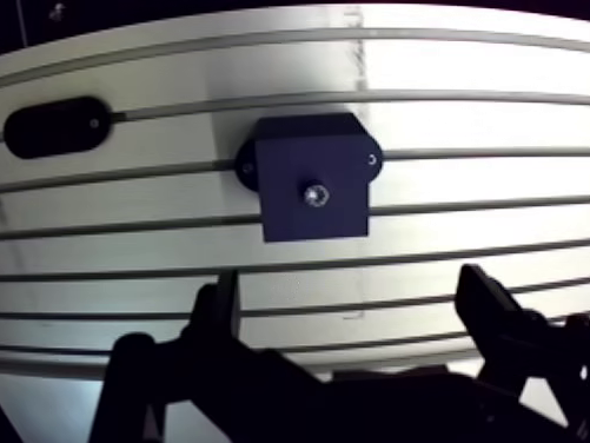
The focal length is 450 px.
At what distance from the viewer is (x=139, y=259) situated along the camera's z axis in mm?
400

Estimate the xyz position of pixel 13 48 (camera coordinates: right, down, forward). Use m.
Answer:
(-0.238, -0.149, 0.311)

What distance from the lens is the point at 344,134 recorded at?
288mm

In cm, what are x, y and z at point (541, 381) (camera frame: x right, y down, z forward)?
(31.1, 19.8, 48.1)

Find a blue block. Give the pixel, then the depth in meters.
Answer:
(298, 147), 0.289 meters

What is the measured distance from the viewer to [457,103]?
1.137 ft

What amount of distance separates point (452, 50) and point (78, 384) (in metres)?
0.51

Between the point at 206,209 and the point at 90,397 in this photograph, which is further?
the point at 90,397

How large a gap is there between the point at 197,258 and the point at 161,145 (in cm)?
10.9

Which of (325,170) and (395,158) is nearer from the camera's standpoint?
(325,170)

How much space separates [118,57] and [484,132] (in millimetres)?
310

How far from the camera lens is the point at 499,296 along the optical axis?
140mm

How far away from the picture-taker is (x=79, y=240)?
39.1cm

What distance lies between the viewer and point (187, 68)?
0.33 meters

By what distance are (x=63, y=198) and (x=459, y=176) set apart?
0.35 m

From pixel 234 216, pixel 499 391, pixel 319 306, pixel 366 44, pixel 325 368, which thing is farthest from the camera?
pixel 325 368

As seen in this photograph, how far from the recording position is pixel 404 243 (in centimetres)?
40.3

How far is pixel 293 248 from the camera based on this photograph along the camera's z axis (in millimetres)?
401
